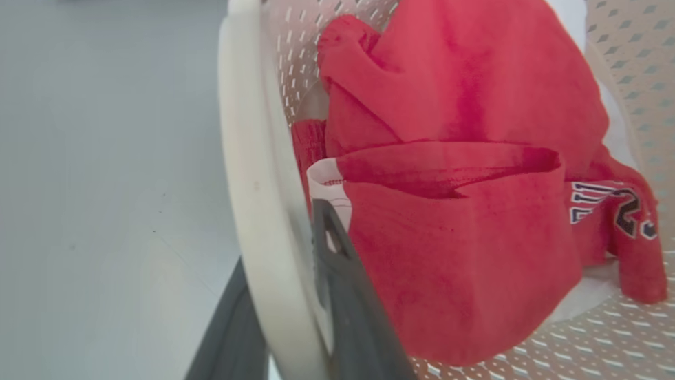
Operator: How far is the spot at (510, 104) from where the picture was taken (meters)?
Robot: 0.160 m
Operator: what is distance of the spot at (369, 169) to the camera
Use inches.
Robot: 5.7 in
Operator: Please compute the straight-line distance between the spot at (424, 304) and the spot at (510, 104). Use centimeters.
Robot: 9.8 cm
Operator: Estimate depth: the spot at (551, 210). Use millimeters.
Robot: 161 mm
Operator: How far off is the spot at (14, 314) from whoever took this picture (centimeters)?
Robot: 20.4 cm
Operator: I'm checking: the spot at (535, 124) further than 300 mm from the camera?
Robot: no
